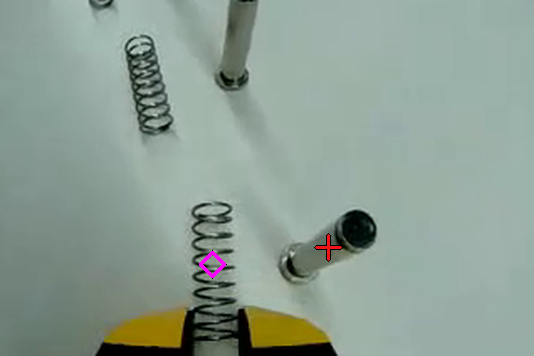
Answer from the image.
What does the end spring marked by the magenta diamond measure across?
0.017 m
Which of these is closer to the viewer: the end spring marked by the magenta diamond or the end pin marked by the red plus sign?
the end pin
